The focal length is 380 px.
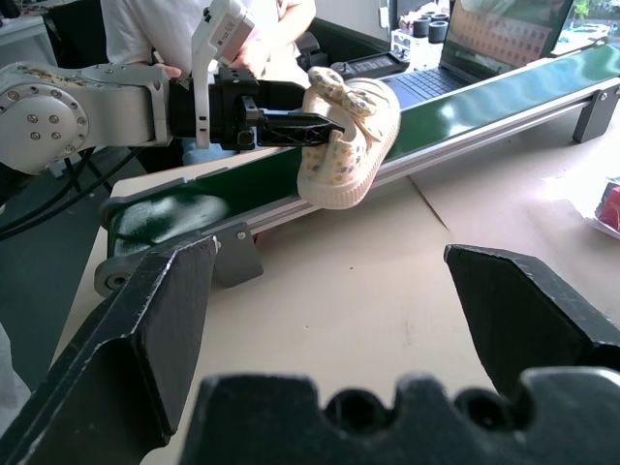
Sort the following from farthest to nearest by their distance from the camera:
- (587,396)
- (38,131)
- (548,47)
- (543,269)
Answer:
(548,47) → (38,131) → (543,269) → (587,396)

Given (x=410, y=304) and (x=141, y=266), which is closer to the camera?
(x=141, y=266)

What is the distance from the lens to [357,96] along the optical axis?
11.99 inches

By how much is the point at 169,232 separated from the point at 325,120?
150mm

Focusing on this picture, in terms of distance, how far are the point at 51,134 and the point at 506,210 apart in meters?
0.379

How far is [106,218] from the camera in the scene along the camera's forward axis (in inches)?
13.19

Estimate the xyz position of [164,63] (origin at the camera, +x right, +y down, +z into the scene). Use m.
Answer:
(-0.347, -0.416, 0.933)

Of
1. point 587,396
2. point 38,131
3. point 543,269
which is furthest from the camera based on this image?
point 38,131

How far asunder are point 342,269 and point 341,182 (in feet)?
0.257

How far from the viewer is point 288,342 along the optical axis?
0.955 ft

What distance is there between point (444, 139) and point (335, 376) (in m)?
0.235

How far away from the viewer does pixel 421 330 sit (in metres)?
0.280

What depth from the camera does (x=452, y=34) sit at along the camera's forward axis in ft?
3.171

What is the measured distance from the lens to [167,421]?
0.066 m

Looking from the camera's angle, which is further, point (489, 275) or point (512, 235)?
point (512, 235)

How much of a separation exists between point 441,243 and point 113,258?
26.9 cm

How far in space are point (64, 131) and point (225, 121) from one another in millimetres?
111

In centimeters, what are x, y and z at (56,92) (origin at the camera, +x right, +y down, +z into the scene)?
(-16.3, -9.2, 24.8)

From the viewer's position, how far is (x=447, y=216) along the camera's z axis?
1.202ft

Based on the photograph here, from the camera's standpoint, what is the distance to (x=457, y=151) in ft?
1.208

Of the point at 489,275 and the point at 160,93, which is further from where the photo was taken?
the point at 160,93

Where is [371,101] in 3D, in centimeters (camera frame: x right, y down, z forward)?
(5.4, -10.8, 31.4)

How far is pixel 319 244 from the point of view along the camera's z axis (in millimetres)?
363
